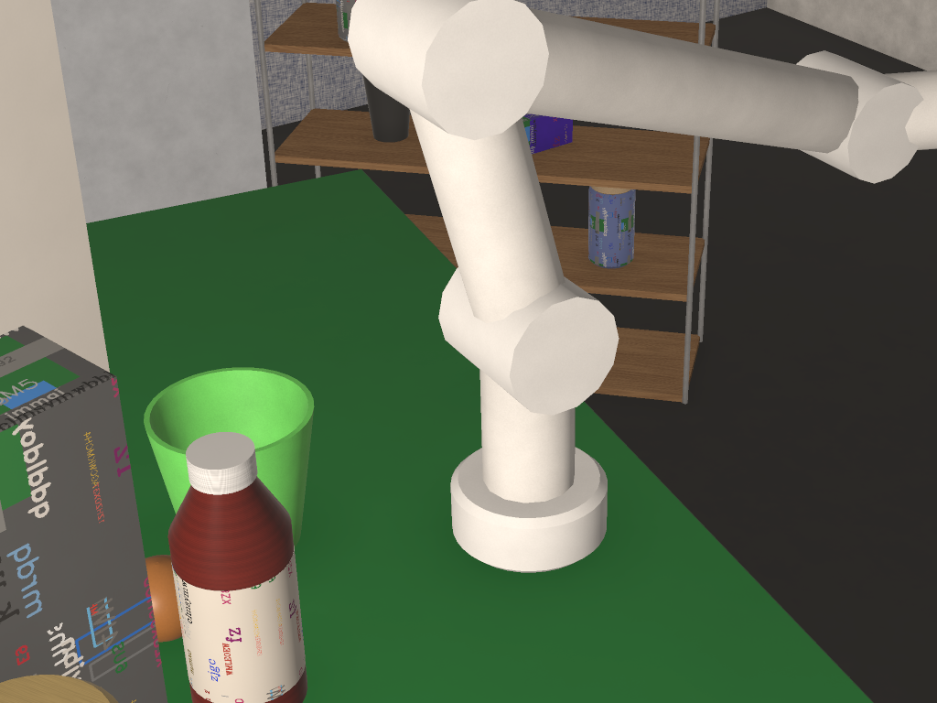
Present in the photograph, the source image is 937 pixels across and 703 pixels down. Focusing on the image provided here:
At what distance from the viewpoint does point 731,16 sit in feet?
13.985

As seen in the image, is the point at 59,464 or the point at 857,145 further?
the point at 857,145

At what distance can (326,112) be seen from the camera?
2.742 m

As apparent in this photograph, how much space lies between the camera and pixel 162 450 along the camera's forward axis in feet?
2.712

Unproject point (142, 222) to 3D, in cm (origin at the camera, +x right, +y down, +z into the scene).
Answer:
(-24.7, -9.7, 124.0)

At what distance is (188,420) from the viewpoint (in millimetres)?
884

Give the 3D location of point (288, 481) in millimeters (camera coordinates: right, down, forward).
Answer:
(-93, 67, 844)

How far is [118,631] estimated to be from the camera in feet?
2.293

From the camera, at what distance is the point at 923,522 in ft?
7.667

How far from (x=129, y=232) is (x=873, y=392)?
1.691 meters

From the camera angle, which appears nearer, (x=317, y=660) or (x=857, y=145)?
(x=317, y=660)

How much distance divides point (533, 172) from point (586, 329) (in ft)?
0.280

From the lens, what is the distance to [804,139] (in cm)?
95.5

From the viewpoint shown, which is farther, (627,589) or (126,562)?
(627,589)

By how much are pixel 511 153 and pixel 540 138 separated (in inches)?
72.17

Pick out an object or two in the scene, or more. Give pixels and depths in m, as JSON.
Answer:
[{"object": "bottle", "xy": [236, 579], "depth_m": 0.716}]

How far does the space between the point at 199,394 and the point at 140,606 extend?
20.0 cm

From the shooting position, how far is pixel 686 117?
85.3cm
